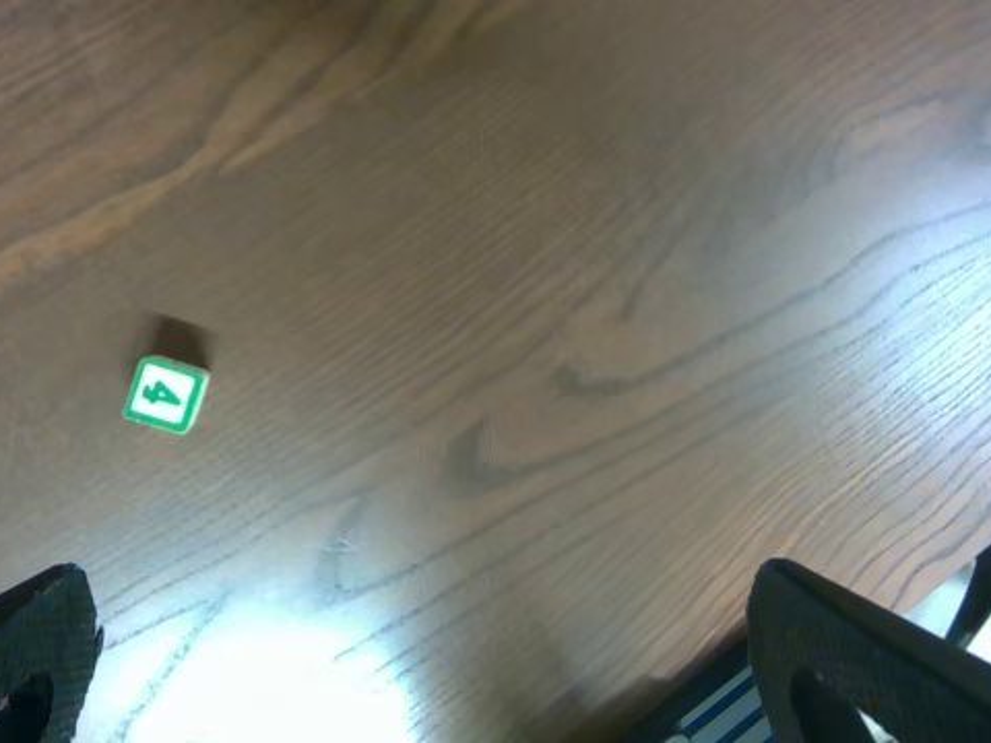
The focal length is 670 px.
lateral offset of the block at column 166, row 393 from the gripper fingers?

left 4.5 inches

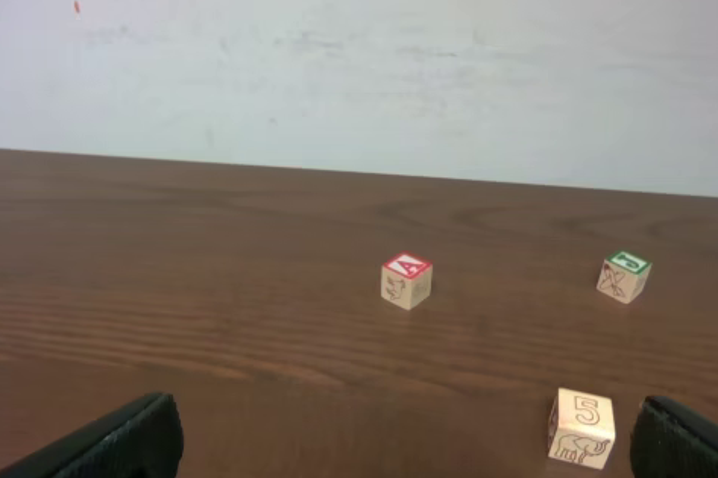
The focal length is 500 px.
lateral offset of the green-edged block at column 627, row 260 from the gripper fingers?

right 7.5 inches

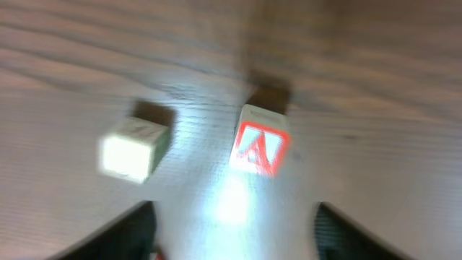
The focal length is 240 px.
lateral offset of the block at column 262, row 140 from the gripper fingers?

right 0.7 inches

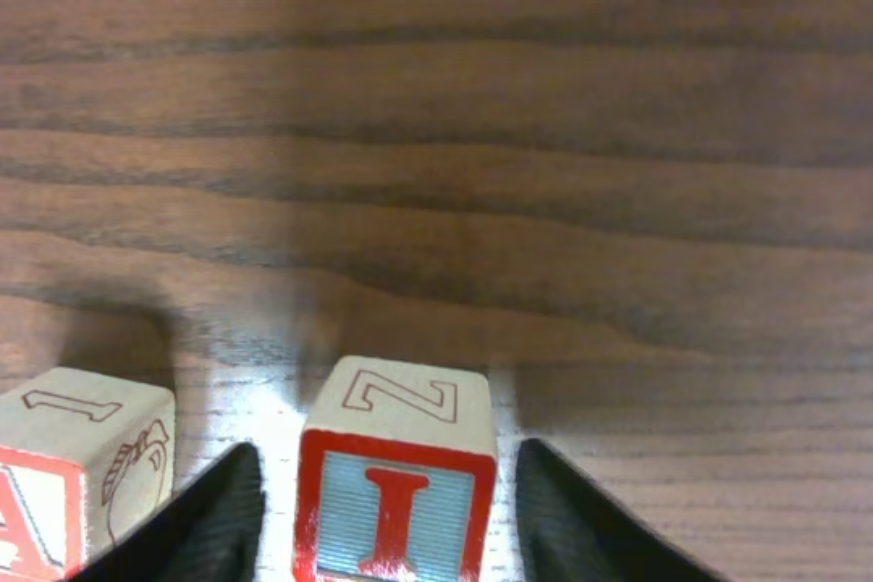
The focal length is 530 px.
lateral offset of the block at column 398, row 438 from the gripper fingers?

right 0.1 inches

